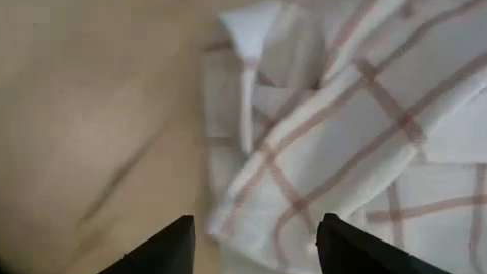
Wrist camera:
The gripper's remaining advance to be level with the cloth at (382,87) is 9.6 centimeters.
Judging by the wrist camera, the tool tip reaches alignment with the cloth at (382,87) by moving up.
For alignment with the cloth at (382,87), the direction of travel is right.
